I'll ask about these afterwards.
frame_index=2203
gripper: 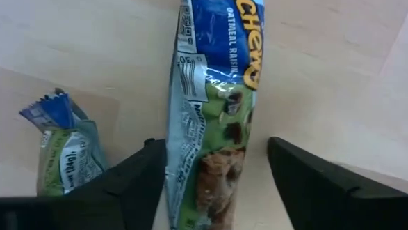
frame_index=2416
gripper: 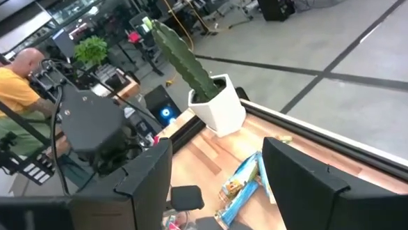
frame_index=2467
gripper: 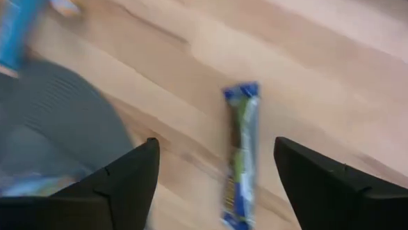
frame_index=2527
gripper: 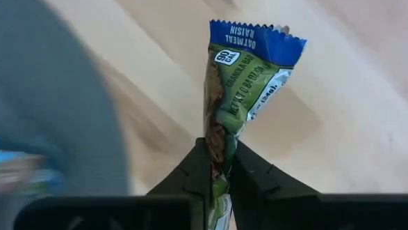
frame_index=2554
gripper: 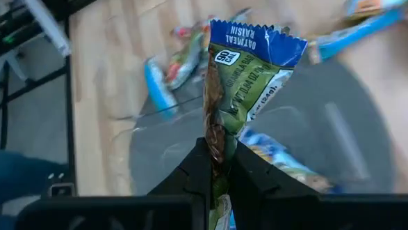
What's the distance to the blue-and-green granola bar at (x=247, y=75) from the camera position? 0.083 meters
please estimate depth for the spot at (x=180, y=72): 0.365 meters
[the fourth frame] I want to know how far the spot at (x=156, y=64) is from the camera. 0.166 meters
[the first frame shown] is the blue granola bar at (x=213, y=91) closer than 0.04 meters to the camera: No
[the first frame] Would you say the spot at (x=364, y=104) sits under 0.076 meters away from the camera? No
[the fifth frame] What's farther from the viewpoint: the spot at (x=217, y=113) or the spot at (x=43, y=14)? The spot at (x=43, y=14)
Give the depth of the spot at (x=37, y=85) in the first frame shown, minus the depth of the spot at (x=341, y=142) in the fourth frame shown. -0.055 meters
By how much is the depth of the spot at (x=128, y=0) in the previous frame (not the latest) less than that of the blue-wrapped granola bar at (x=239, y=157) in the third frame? 0.032 meters
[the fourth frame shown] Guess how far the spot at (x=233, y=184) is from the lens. 0.089 meters
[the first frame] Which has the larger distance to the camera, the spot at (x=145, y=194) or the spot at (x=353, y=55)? The spot at (x=353, y=55)
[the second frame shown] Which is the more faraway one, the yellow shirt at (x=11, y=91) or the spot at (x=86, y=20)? The spot at (x=86, y=20)
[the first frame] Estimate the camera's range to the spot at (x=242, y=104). 0.082 meters
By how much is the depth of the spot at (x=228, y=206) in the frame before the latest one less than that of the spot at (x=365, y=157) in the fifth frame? 0.182 meters
